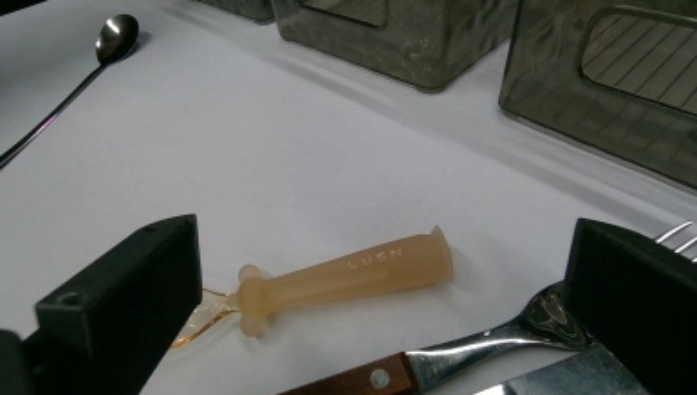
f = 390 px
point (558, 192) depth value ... 0.169 m.
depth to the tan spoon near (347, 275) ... 0.140 m.
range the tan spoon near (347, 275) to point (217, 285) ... 0.056 m.
